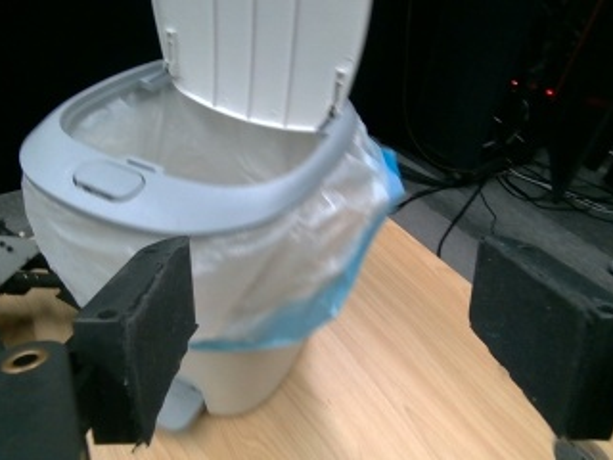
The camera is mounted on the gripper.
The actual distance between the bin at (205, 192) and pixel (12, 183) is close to 162.1 centimetres.
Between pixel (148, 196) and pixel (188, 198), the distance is 2.1 centimetres.
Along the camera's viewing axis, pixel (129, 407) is 6.8 centimetres out.
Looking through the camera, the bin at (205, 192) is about 21.3 centimetres away.
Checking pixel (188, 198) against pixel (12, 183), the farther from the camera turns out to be pixel (12, 183).
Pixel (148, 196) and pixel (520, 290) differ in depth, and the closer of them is pixel (520, 290).
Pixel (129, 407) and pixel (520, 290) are 7.4 centimetres apart.
